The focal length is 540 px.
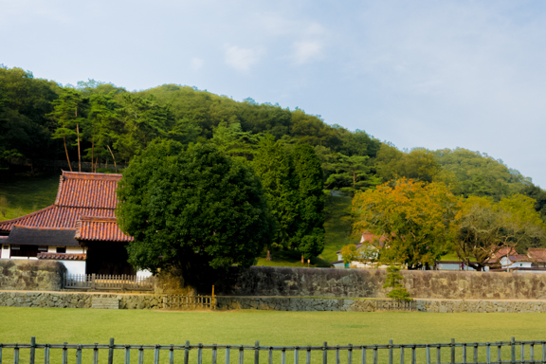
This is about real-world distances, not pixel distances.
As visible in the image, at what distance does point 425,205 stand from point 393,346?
24.6 meters

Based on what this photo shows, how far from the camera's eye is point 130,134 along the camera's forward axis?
2152 inches

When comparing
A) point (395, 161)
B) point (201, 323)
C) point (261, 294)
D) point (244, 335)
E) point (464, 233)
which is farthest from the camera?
point (395, 161)

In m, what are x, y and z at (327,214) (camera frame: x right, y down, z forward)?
(5.83, 3.54, 57.40)

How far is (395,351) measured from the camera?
1223 cm

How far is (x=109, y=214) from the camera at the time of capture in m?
32.8

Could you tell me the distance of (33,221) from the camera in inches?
1211

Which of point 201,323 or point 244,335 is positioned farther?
point 201,323

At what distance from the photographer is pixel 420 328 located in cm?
1790

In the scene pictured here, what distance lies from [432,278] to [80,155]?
38312 millimetres

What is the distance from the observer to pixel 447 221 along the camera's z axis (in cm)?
3439

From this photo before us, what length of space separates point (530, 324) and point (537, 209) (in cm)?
4759

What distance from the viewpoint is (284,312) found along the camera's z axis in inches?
964

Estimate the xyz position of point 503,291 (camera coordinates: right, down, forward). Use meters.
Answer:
(13.06, 6.21, 30.21)

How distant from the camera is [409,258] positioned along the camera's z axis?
32131 mm

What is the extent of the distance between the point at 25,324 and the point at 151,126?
41.9 meters

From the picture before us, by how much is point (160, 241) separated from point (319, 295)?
32.0ft

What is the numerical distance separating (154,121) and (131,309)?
118ft

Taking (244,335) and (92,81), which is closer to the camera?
(244,335)

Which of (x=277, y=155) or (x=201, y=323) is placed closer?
(x=201, y=323)

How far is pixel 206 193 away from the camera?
73.6ft

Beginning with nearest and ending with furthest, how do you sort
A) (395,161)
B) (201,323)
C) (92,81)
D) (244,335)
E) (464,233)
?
(244,335) → (201,323) → (464,233) → (395,161) → (92,81)

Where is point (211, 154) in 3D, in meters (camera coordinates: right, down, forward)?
(-2.61, -1.17, 23.16)
